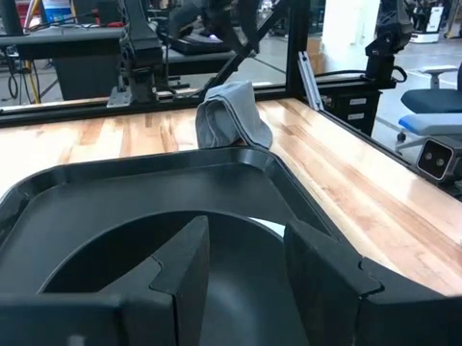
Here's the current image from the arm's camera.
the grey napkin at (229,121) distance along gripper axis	42.1 centimetres
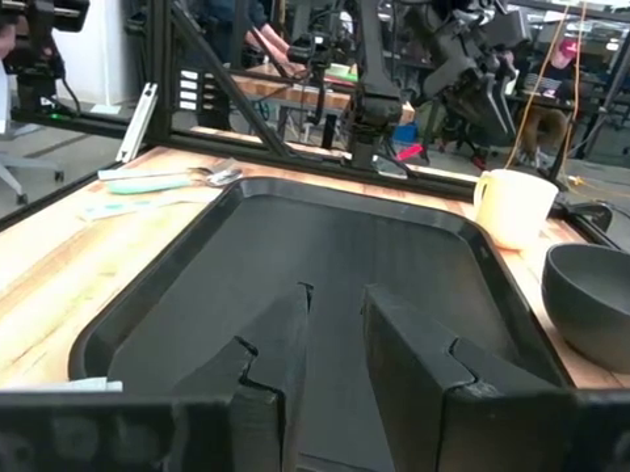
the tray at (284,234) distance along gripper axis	39.5 centimetres
